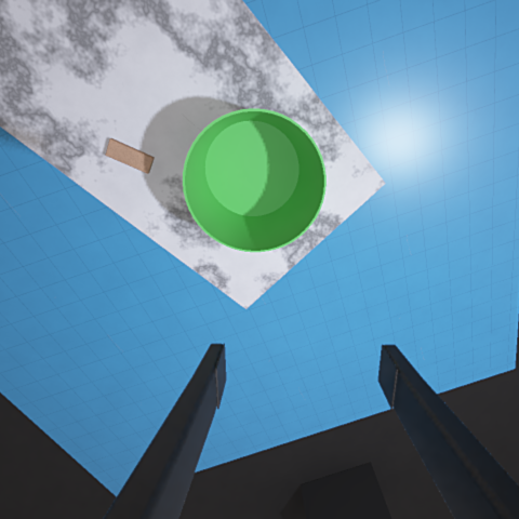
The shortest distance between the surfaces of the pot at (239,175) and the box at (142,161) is 0.068 meters.
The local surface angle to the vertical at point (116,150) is 90 degrees.
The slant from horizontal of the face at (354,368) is 0 degrees.
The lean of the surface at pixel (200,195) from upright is 9 degrees.
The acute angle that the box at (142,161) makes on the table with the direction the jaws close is 26 degrees.
